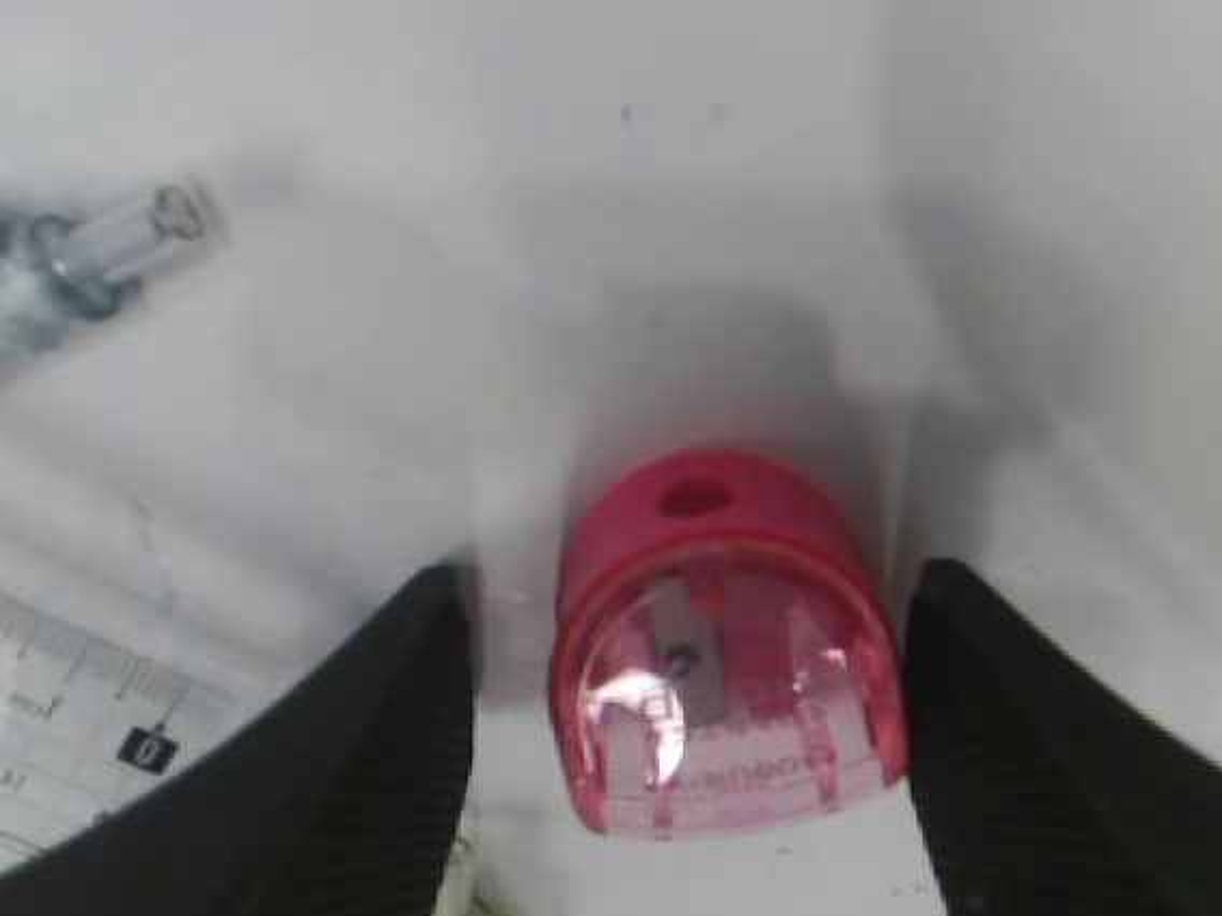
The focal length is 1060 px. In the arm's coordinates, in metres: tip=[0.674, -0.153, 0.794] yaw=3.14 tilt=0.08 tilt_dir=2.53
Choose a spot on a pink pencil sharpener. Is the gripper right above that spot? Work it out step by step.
Pink pencil sharpener: at (725, 684)
Spot straight below the gripper: (683, 595)
Gap right in the picture ~ 0.002 m
Gap up in the picture ~ 0.006 m, ignoring height (the point only appears below the landing spot because of the viewpoint)
Picture right, in the arm's axes = (cos(yaw), sin(yaw)) = (cos(3.14), sin(3.14)) = (-1.000, 0.002)
Picture up, in the arm's axes = (-sin(yaw), cos(yaw)) = (-0.002, -1.000)
Move = gap right * picture right + gap up * picture up = 0.002 * (-1.000, 0.002) + 0.006 * (-0.002, -1.000) = (-0.002, -0.006) m
Target = tip + move = (0.674, -0.153) + (-0.002, -0.006) = (0.672, -0.159) m
Length of the move = sqrt((-0.002)**2 + (-0.006)**2) = 0.006 m
Lined up (within 0.02 m)? 0.006 < 0.02, so yes
